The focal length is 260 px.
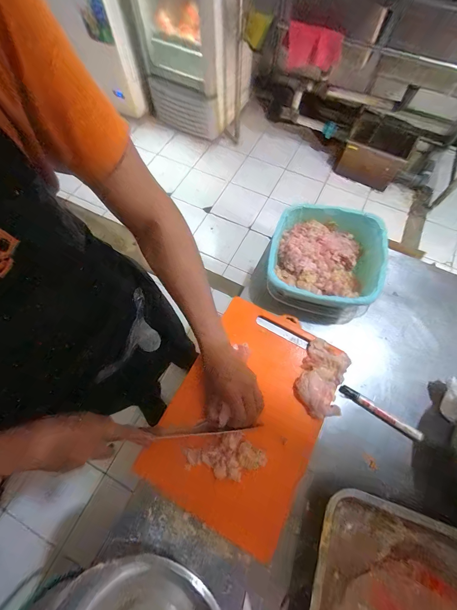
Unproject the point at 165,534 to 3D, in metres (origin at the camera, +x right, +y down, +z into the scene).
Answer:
(-0.096, 0.350, 0.389)

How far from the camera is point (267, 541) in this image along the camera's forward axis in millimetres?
379

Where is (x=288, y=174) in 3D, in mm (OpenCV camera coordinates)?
(432, -941, 1849)

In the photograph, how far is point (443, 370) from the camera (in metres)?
0.475

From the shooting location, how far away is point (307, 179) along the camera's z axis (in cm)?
181.9

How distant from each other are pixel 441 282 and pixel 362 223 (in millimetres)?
220

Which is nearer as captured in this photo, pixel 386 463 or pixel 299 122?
pixel 386 463

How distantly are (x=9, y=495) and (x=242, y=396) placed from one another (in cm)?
140.1

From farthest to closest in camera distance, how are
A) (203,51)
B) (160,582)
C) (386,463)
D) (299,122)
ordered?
(299,122), (203,51), (386,463), (160,582)

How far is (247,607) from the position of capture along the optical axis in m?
0.354

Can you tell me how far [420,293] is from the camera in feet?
1.746

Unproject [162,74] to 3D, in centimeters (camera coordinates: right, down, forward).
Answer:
(-43.7, -151.8, 168.0)

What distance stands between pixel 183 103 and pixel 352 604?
2.329 m

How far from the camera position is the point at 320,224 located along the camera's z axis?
527 millimetres

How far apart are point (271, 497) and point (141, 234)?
45.4 cm

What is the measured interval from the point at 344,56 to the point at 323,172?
2.024 ft

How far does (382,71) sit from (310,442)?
5.788 feet

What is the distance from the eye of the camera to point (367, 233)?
500 millimetres

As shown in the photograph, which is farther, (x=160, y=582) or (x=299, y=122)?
(x=299, y=122)

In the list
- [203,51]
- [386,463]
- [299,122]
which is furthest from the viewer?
[299,122]

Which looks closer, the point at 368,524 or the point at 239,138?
the point at 368,524

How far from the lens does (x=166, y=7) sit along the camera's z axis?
140.1 centimetres

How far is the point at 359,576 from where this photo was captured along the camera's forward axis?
14.45 inches
